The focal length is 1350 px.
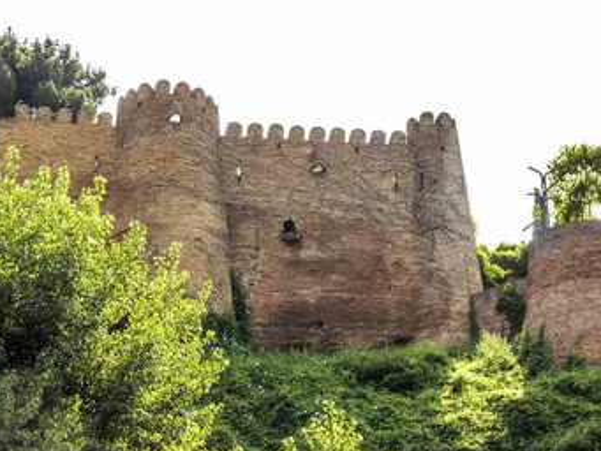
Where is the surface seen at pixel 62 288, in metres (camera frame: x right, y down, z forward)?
(-3.61, 0.95, 20.67)

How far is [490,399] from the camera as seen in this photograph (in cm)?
2710

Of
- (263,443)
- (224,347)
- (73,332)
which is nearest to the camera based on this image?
(73,332)

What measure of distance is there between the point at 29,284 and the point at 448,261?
1603cm

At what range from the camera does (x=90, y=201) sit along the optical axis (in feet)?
73.0

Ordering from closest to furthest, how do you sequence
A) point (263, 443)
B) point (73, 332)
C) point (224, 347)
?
1. point (73, 332)
2. point (263, 443)
3. point (224, 347)

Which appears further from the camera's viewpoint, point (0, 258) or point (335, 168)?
point (335, 168)

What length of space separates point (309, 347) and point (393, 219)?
442 centimetres

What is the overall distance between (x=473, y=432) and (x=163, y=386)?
23.3 ft

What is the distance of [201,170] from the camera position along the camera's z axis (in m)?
33.6

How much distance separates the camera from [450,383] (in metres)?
28.5

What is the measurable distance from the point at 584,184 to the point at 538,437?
16.4 metres

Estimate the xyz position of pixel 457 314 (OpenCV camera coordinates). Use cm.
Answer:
(388, 220, 3340)

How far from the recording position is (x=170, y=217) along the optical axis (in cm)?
3227

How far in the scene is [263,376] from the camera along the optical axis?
28.5 meters

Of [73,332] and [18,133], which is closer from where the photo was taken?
[73,332]

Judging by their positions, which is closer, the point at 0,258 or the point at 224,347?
the point at 0,258

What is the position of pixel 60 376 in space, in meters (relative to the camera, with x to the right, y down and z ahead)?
(-3.52, 2.21, 19.99)

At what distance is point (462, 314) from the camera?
3345 centimetres

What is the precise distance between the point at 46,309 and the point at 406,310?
586 inches

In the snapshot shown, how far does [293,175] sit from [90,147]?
5.24 m

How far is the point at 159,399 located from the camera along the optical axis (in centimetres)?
2128

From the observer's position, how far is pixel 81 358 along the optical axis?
2034 cm
